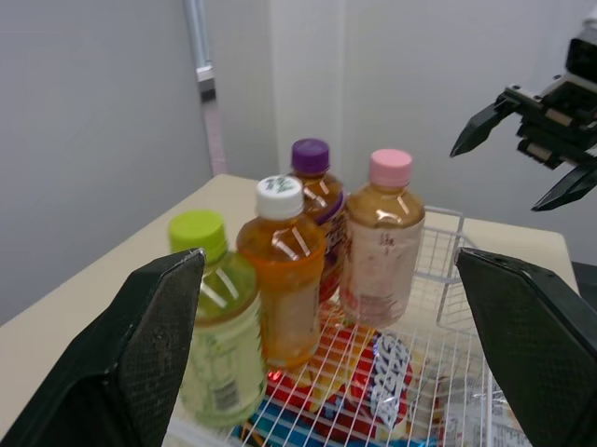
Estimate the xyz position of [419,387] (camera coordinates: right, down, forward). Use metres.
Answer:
(0.126, 0.171, 0.384)

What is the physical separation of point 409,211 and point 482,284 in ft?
0.528

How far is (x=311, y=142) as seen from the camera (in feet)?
0.855

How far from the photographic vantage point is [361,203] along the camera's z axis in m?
0.255

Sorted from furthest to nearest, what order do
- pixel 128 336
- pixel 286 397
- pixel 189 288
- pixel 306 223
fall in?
pixel 286 397
pixel 306 223
pixel 189 288
pixel 128 336

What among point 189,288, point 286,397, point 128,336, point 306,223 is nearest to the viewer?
point 128,336

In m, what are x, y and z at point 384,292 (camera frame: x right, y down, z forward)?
(0.064, 0.051, 0.276)

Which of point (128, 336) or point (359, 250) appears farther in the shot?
point (359, 250)

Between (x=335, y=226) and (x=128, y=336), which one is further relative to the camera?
(x=335, y=226)

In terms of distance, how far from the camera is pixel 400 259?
0.259 m

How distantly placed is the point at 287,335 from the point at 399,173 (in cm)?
13.1

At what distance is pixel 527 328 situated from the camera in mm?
71

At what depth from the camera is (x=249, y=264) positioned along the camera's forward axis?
0.218m

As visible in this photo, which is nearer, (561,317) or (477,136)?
(561,317)

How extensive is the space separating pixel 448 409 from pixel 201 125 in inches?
34.50

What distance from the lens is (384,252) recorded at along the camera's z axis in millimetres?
256

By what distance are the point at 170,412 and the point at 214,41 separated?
1006mm

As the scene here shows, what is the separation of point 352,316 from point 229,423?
11.9 cm

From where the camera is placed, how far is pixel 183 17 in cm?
82.8

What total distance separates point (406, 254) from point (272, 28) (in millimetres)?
779

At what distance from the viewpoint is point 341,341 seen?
1.116 feet

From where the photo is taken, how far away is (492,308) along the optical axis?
8.4 centimetres

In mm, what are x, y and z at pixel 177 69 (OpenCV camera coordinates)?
(-285, -365, 851)
